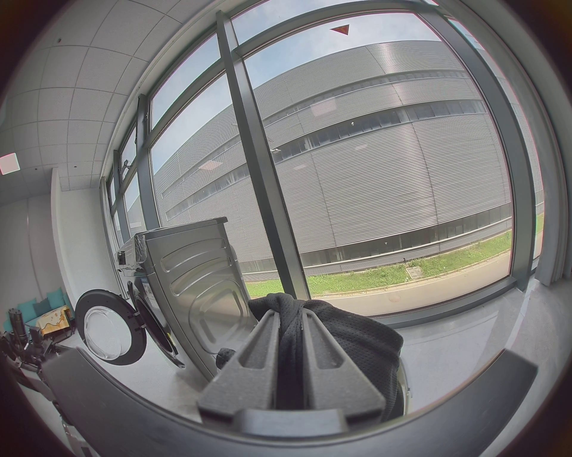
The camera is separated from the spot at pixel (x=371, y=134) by 61.9 centimetres.
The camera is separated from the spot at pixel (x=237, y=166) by 92.5 centimetres.
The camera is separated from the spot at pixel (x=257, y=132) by 74.4 centimetres.
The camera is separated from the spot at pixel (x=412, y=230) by 63.2 centimetres.
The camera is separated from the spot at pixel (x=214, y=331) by 48.0 centimetres.
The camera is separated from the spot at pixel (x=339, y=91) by 61.2 centimetres.
